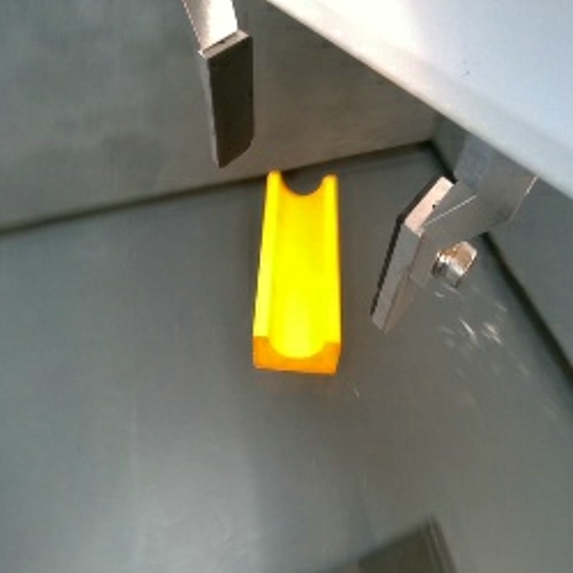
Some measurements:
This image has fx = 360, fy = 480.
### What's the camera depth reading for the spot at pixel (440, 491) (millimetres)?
approximately 186mm

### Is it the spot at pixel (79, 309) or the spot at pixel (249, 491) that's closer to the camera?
the spot at pixel (249, 491)

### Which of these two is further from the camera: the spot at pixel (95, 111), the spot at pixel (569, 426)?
the spot at pixel (95, 111)

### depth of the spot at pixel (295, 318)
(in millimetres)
approximately 214mm

